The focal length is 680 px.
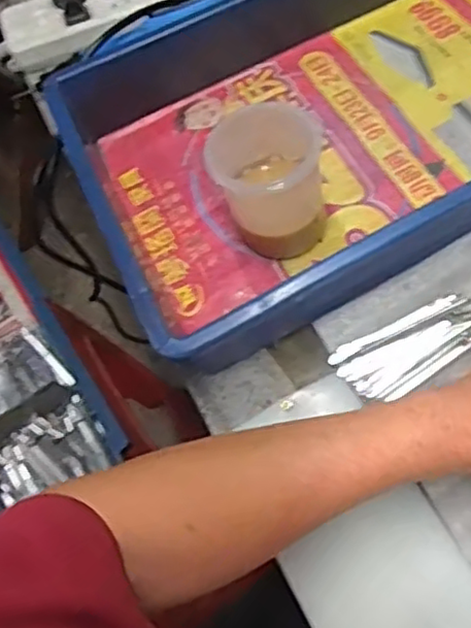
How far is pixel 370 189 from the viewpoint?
517mm

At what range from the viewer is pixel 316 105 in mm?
563

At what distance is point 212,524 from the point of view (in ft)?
1.098

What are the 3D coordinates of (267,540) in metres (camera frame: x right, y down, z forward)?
(0.018, 0.112, 0.349)

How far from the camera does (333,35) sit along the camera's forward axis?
1.968 feet

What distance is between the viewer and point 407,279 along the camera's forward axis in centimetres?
47.2

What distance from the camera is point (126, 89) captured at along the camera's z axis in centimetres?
58.0

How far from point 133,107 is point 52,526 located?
1.272ft

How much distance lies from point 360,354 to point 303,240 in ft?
0.341

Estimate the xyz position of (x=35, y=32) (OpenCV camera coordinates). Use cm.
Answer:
(-18.1, -26.2, 64.7)

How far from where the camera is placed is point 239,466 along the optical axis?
0.346 metres

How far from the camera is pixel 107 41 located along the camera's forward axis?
0.590 m

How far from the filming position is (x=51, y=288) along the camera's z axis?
133.1 cm

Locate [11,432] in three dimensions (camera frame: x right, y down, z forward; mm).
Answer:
(-170, 90, 575)
